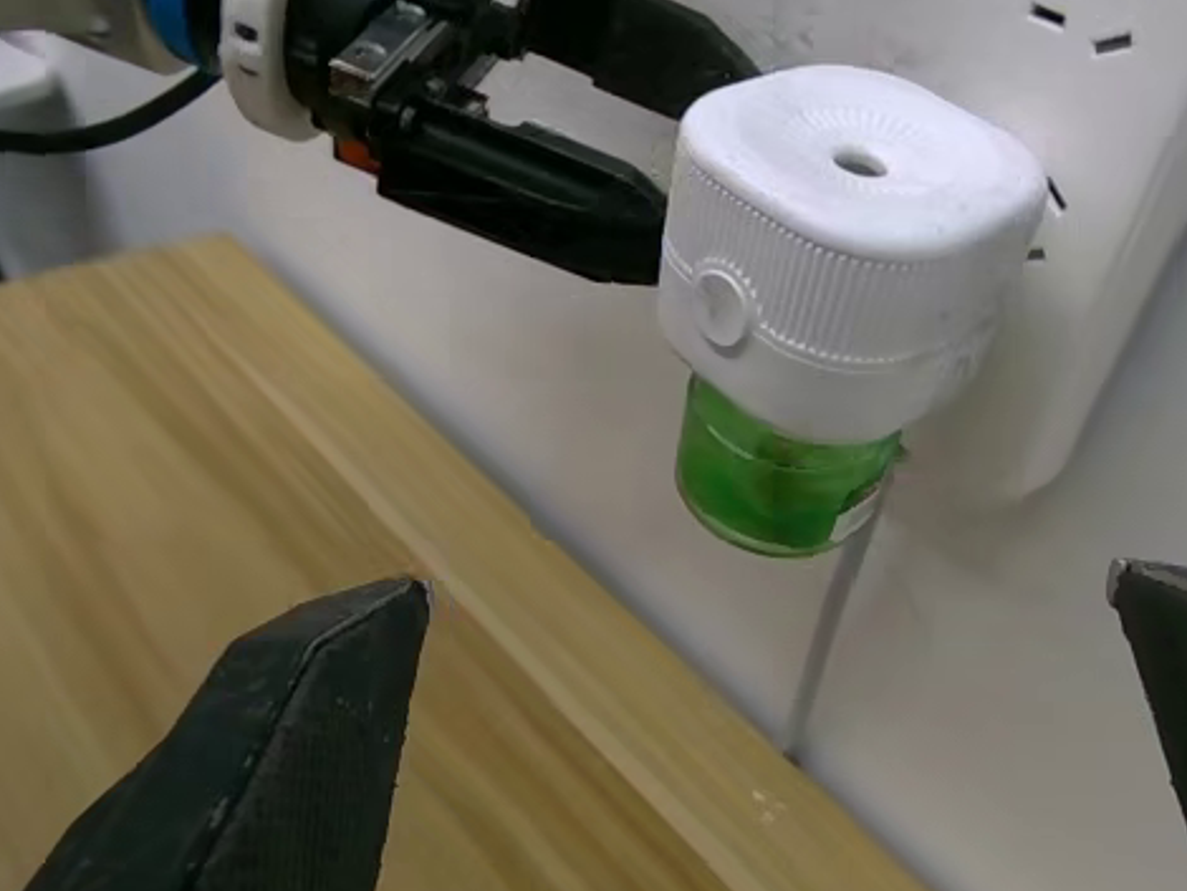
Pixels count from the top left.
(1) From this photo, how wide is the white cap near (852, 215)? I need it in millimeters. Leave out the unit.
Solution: 62
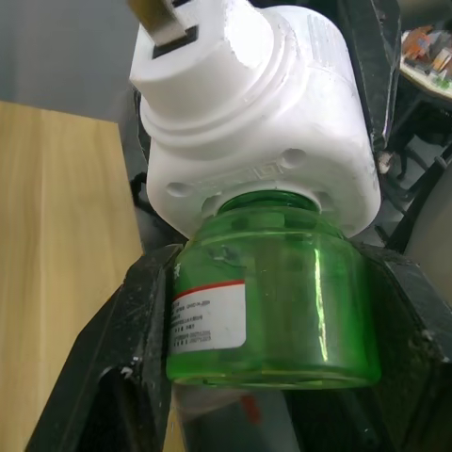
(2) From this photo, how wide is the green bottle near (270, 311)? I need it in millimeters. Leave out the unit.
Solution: 39
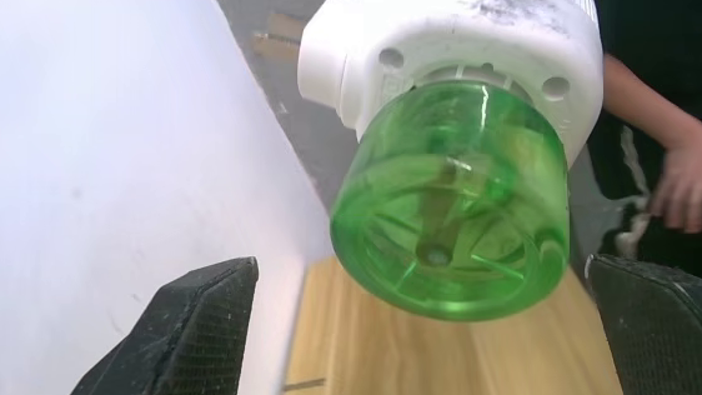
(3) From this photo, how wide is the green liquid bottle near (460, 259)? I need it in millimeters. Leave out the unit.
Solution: 47
